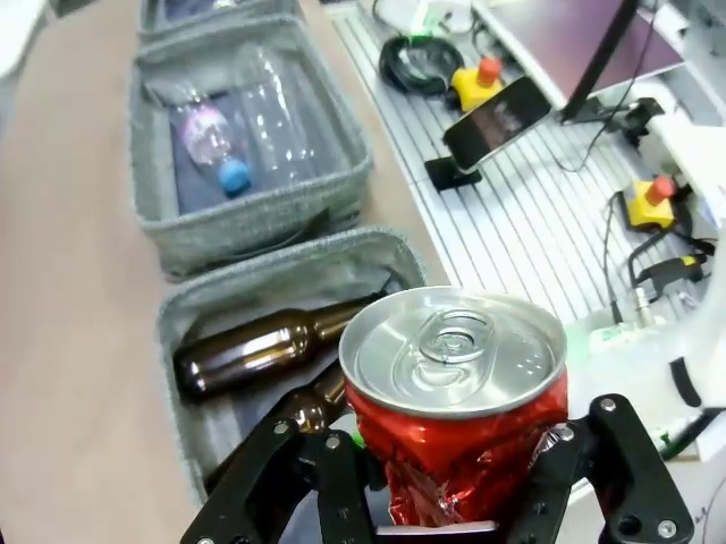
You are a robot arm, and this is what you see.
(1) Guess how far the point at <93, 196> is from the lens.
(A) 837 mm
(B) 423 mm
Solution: (B) 423 mm
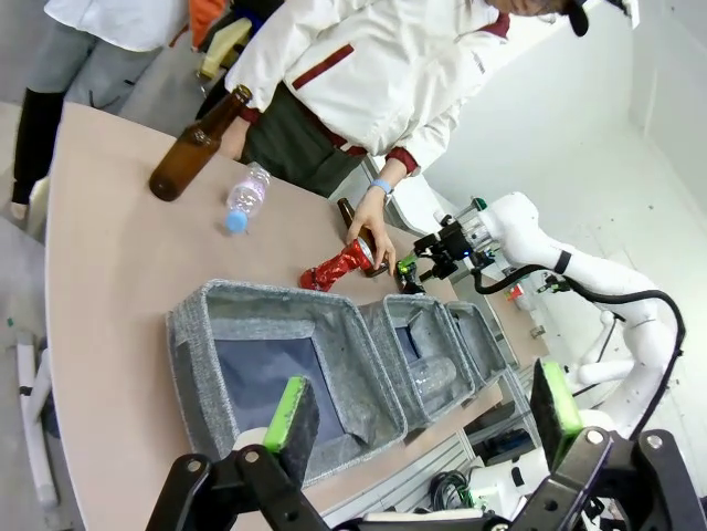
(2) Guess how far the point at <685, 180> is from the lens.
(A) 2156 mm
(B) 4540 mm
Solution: (A) 2156 mm
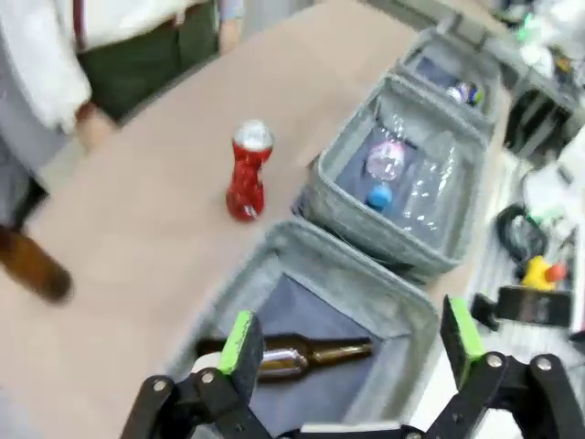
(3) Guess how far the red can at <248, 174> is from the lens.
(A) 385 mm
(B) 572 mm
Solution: (A) 385 mm
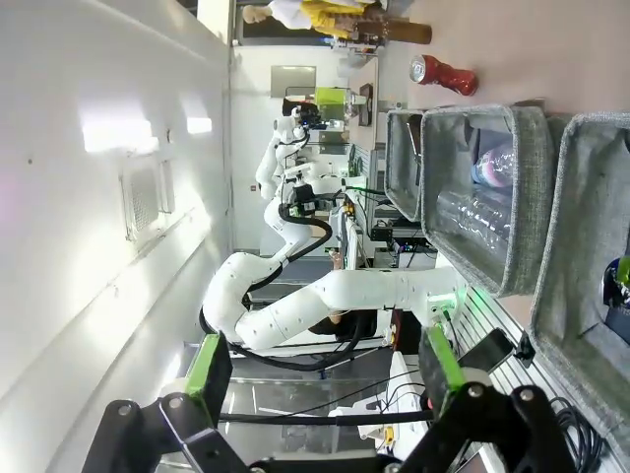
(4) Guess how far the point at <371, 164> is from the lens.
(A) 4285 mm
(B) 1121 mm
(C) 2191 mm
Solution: (C) 2191 mm
